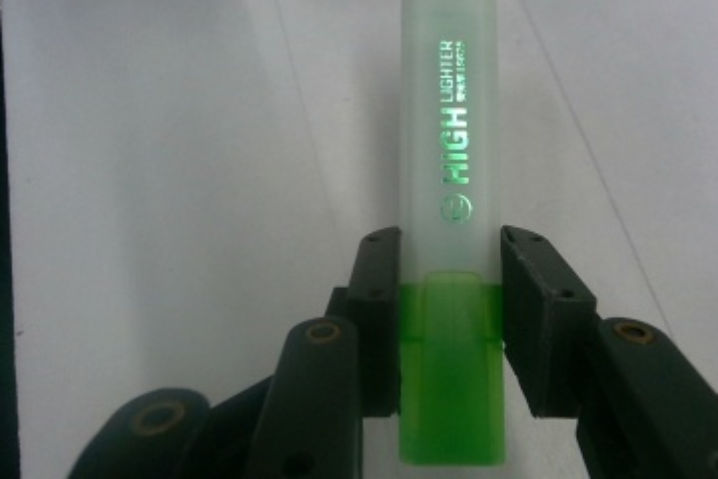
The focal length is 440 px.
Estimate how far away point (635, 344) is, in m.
0.07
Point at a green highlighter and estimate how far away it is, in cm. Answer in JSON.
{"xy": [451, 376], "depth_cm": 7.9}
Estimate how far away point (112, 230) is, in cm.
14.7
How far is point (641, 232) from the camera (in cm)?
14.2
